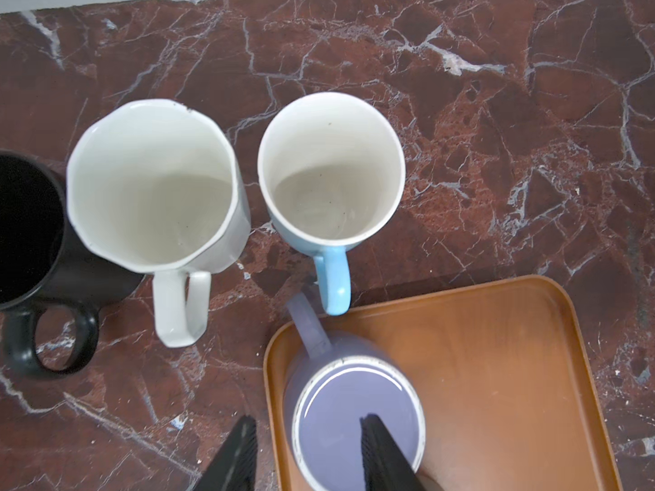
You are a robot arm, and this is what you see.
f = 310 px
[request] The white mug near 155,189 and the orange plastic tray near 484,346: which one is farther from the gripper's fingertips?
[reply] the orange plastic tray
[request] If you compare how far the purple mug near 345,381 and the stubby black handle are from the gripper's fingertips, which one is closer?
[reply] the purple mug
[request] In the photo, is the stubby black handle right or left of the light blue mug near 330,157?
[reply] left
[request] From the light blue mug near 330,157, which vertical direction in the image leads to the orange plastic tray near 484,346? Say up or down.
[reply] down
